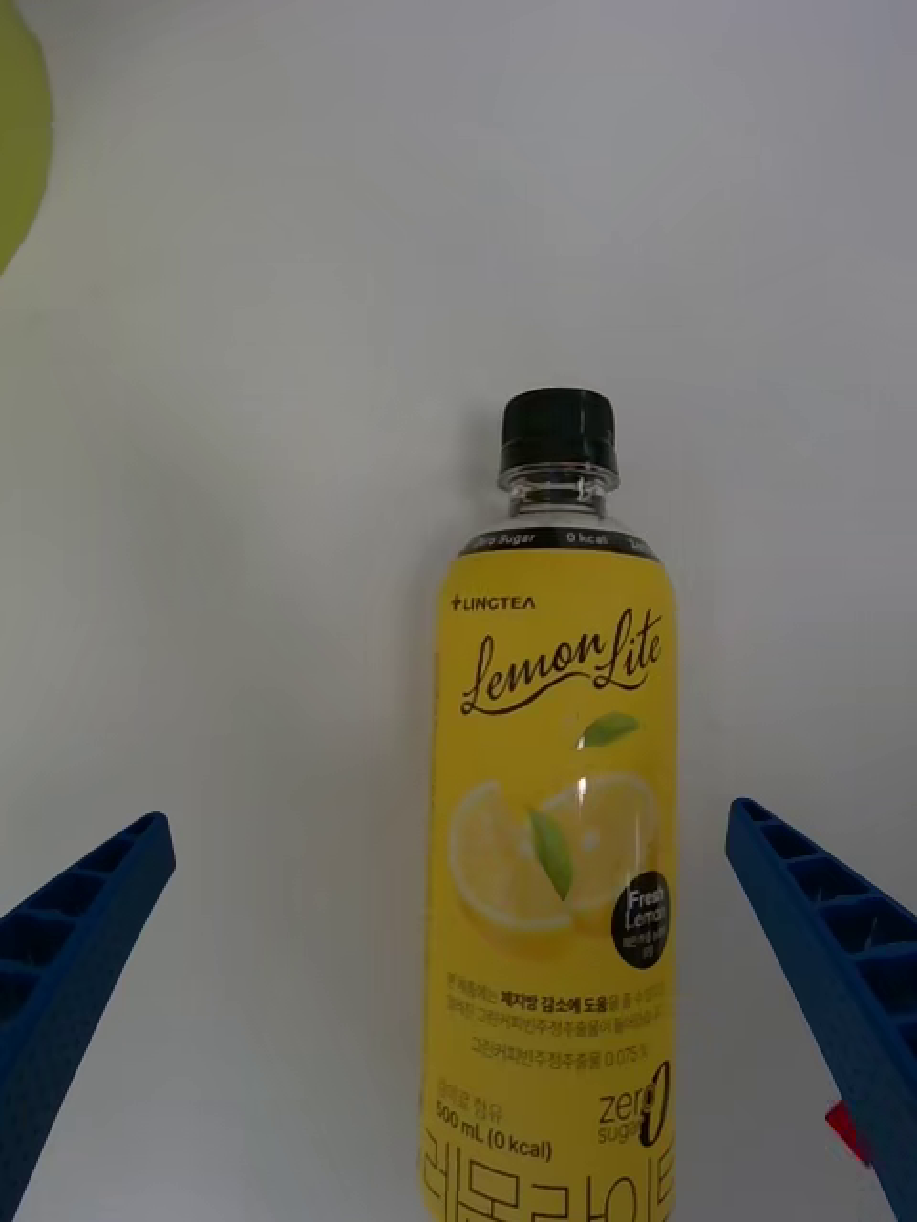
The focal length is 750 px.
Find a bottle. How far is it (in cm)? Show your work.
Pixel: (556, 839)
Edges: (432, 804), (675, 805)
Span in the image = √((675 − 432)² + (805 − 804)²) = 243 px
True span ≈ 5.8 cm
Depth = focal length × true span ÷ span in the image = 750 × 5.8 ÷ 243 = 17.9 cm
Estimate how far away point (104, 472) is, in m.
0.238
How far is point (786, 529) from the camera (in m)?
0.231
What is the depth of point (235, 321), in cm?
24.3
